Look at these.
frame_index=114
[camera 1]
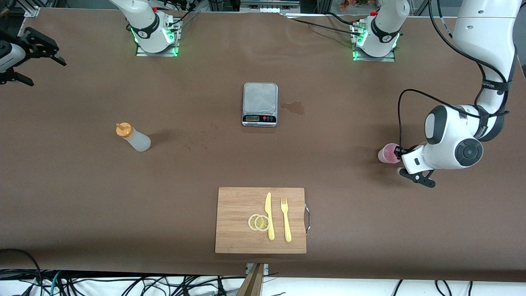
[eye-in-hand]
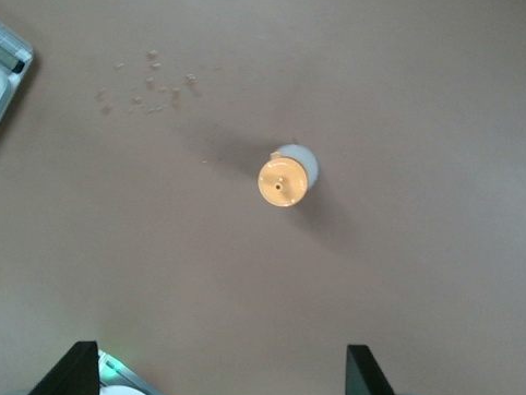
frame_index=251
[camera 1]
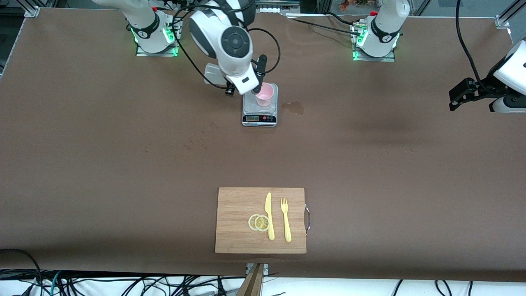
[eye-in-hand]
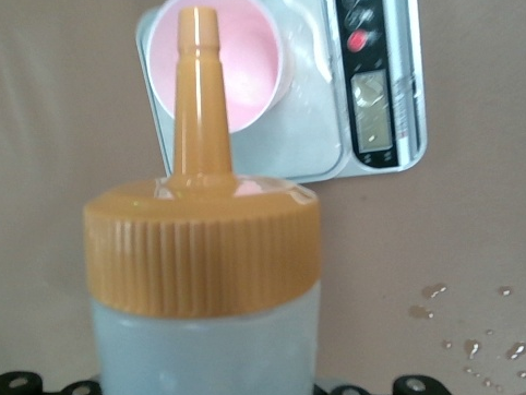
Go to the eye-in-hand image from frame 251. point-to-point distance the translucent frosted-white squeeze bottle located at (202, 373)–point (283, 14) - 26.1 centimetres.
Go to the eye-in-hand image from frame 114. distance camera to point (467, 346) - 61.2 centimetres.
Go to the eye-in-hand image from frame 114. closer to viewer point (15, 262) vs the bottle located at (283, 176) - The bottle located at (283, 176).
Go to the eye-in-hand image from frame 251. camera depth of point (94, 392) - 11.2 centimetres.
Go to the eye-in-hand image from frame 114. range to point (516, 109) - 55.5 centimetres.
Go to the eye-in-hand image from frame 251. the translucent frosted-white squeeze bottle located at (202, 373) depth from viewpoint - 7.7 centimetres.
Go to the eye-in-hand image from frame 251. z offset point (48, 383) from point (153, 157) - 12.9 centimetres.
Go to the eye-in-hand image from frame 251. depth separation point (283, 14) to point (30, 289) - 19.0 centimetres.
